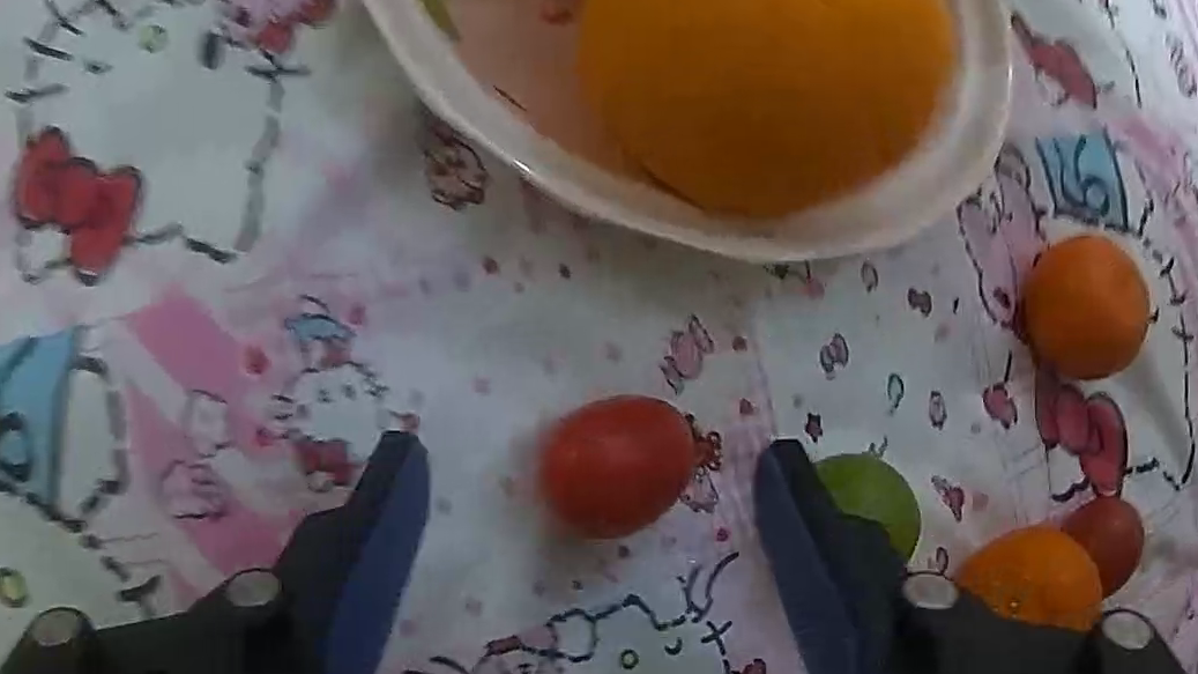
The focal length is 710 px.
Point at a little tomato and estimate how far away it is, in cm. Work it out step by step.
Pixel: (618, 466)
Endpoints: (575, 411), (659, 515)
Apparent size = √((659 − 575)² + (515 − 411)²) = 134 px
Actual size ≈ 2.8 cm
Distance = focal length × actual size ÷ apparent size = 710 × 2.8 ÷ 134 = 14.8 cm
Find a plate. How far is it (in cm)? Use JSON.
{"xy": [979, 131], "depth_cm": 17.6}
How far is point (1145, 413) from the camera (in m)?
0.19
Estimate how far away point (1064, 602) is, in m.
0.13
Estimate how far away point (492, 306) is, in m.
0.16
